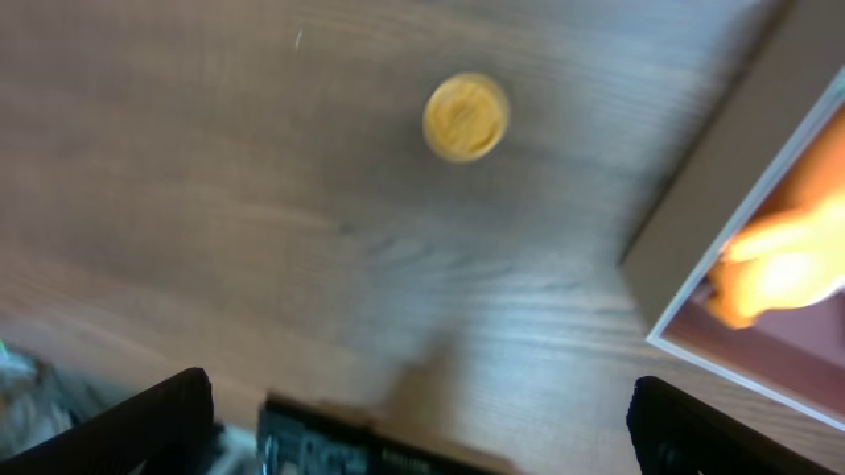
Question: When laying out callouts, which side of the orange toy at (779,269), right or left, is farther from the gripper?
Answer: right

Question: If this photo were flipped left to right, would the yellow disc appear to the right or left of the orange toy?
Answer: right

